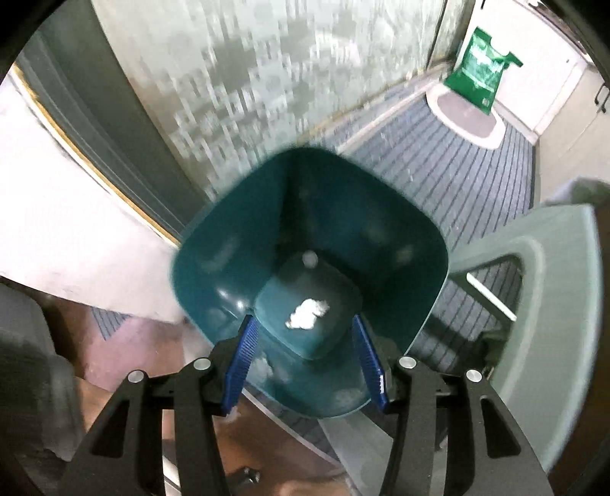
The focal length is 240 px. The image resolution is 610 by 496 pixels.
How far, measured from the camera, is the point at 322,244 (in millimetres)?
443

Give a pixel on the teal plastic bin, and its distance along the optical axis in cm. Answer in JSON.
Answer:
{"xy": [229, 247], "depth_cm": 28.2}

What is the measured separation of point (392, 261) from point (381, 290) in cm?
9.0

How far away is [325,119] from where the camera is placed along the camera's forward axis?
435 millimetres

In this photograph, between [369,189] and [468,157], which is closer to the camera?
[369,189]

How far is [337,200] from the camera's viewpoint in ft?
0.98

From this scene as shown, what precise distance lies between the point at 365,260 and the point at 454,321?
0.29m

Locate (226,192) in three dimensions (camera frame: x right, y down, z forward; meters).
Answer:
(-0.078, -0.064, 0.219)

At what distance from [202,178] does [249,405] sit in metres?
0.43

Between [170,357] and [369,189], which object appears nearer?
[369,189]

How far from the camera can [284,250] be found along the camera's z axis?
45.4 cm

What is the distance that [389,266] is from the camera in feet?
1.07

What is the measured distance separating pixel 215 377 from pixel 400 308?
0.792ft

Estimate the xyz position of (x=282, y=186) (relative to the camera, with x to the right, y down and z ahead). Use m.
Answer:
(-0.028, -0.090, 0.290)

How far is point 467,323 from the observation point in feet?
1.45

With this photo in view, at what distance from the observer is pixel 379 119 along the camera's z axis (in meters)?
0.58

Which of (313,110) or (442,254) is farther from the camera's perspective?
(313,110)

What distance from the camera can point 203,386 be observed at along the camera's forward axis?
66mm
